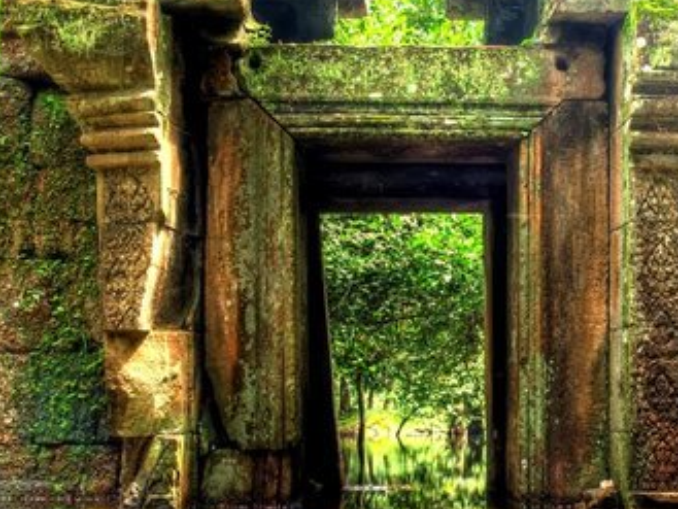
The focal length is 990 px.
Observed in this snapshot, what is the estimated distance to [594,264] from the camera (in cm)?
532

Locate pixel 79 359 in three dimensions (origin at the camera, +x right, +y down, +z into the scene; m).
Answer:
(-1.42, 0.58, 5.57)

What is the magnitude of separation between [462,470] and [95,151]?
583cm

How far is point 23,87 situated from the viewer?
5.86 m

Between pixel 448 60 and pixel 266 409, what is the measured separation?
7.08 ft

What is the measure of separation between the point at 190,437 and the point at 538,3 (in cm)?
311

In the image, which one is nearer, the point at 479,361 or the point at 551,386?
the point at 551,386

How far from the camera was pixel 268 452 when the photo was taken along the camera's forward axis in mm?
5372

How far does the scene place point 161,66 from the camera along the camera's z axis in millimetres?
5006

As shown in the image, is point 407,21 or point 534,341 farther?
point 407,21

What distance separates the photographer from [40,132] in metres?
5.81

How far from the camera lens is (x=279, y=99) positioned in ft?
18.3

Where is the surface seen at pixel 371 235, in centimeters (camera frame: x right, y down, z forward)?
(42, -22, 1227)

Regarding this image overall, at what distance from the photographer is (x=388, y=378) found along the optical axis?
41.9ft

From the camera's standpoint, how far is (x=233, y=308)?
18.1ft

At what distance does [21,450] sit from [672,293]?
358 centimetres

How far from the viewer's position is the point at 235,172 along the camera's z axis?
5.63 m

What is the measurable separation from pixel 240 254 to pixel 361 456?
762 cm

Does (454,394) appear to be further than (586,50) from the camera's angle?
Yes

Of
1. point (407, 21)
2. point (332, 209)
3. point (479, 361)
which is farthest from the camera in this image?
point (407, 21)

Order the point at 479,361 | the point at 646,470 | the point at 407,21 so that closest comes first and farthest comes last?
1. the point at 646,470
2. the point at 479,361
3. the point at 407,21

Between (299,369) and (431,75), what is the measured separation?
181cm

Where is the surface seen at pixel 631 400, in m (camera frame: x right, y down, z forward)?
(1.47, 0.73, 4.79)
